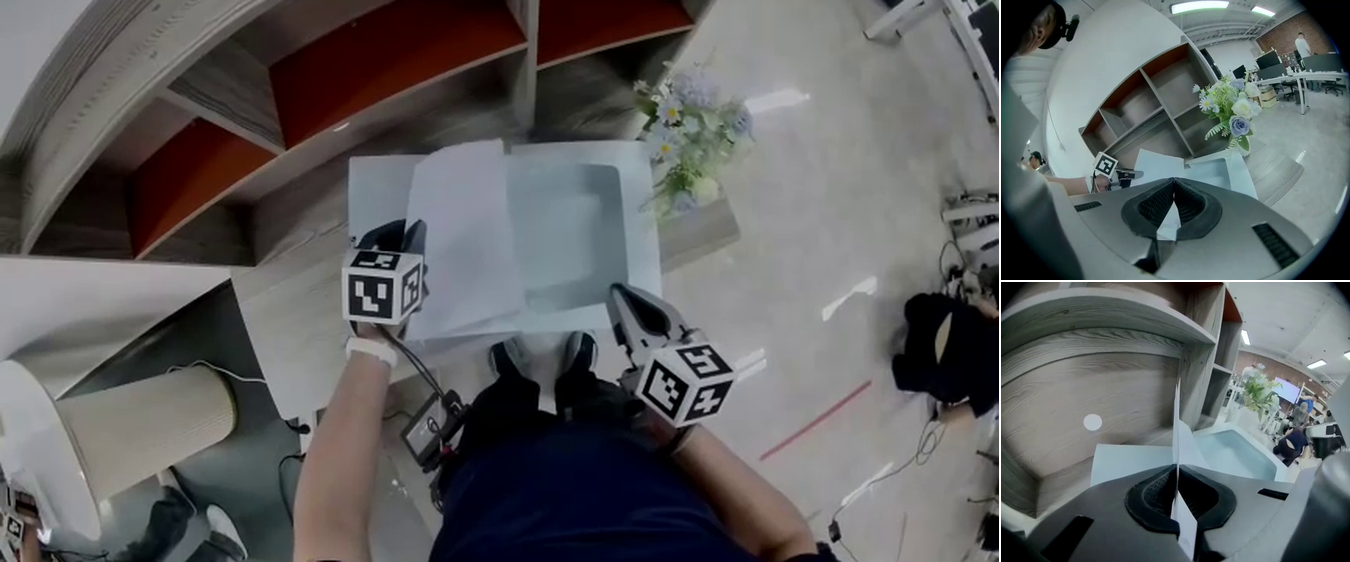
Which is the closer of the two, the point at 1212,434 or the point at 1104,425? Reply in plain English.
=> That's the point at 1104,425.
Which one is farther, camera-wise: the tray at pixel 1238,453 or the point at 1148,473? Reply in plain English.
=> Probably the tray at pixel 1238,453.
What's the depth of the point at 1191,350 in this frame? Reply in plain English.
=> That's 240mm.
